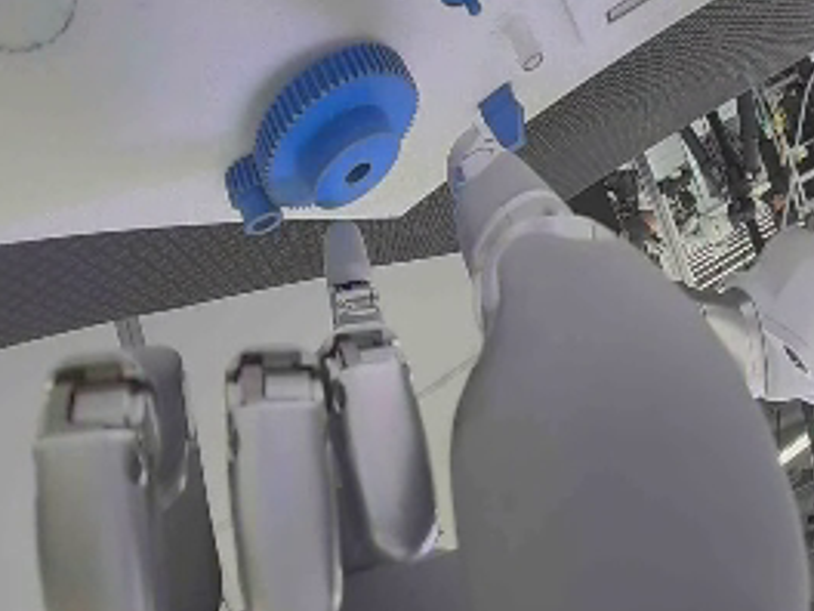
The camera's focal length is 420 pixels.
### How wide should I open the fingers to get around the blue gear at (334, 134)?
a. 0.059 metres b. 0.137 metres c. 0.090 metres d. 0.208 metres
a. 0.059 metres

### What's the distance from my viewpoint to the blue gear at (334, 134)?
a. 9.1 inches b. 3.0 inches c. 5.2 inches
c. 5.2 inches

